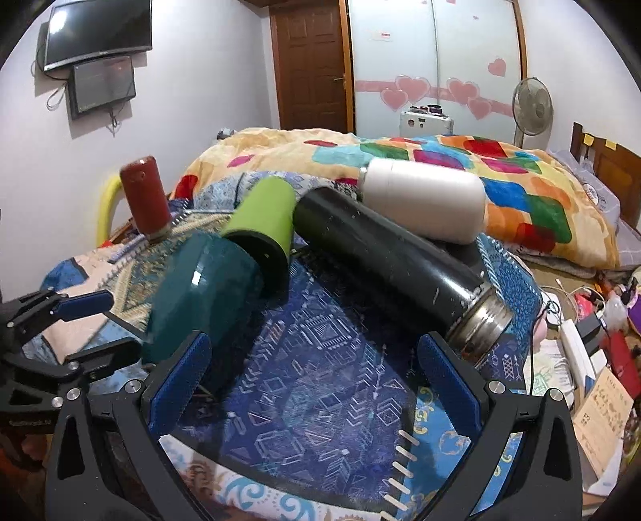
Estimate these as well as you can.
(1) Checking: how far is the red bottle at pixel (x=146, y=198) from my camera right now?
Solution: Roughly 27.7 centimetres
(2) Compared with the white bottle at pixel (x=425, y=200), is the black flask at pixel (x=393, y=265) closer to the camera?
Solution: Yes
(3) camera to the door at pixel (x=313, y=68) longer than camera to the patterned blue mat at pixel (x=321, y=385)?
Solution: Yes
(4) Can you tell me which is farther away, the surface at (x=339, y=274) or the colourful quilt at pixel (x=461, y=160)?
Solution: The colourful quilt at pixel (x=461, y=160)
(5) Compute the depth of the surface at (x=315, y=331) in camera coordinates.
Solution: Roughly 17.5 centimetres
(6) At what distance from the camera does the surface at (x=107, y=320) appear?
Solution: Roughly 18.9 centimetres
